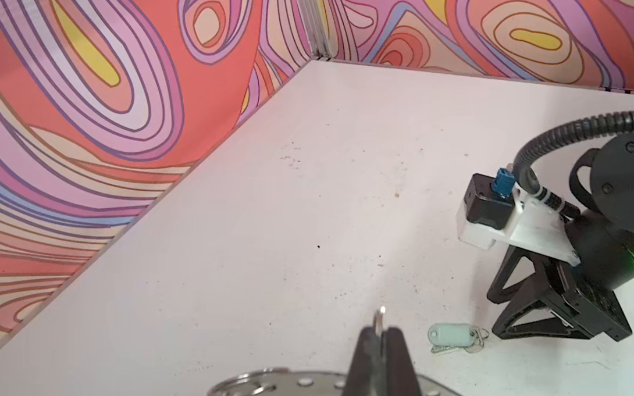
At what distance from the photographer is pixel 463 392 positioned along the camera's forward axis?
1.259ft

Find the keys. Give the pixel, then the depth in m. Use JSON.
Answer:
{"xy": [449, 334], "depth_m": 0.418}

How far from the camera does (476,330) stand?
1.354 feet

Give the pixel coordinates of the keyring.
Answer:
[249,382]

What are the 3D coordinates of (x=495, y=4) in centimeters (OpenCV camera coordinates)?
(33.5, -33.9, 65.0)

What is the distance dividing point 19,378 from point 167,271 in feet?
0.594

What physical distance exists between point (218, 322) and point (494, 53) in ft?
2.145

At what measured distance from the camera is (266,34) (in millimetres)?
854

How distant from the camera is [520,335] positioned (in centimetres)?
35.1

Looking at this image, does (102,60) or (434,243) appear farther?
(102,60)

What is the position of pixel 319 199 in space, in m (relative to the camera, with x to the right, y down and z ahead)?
(0.009, -0.001, 0.609)

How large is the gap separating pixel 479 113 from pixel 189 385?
543 mm

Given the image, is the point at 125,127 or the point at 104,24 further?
the point at 125,127

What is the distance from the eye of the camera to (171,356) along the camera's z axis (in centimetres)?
51.5

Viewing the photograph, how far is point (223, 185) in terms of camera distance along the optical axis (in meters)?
0.701

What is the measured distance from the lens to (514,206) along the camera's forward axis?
0.910 ft

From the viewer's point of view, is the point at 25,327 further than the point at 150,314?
Yes

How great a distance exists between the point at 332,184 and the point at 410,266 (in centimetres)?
19.2

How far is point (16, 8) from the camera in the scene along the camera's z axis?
54.4cm
